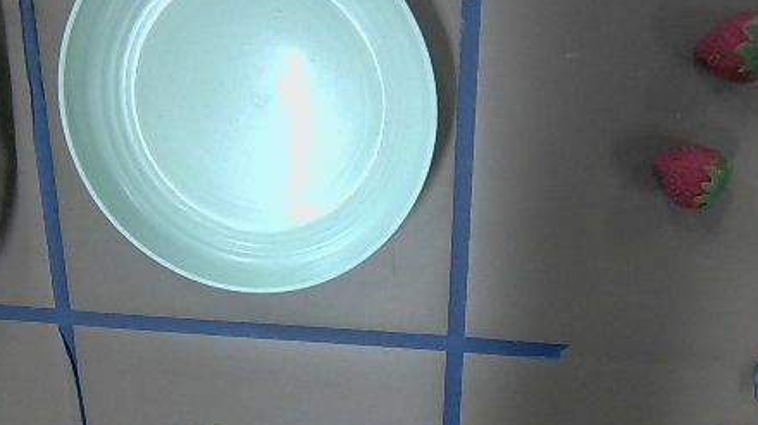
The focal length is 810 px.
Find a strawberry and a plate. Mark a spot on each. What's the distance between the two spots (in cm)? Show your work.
Strawberry: pixel (743, 49), depth ≈ 36.2 cm
Plate: pixel (248, 110), depth ≈ 42.4 cm
Difference in the image plane ≈ 23.5 cm
Depth difference = 42.4 - 36.2 = 6.2 cm
Distance = √(difference in the image plane² + depth difference²) = √(23.5² + 6.2²) = 24.3 cm
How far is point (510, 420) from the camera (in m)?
0.470
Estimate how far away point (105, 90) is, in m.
0.424
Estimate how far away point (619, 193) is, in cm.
42.0
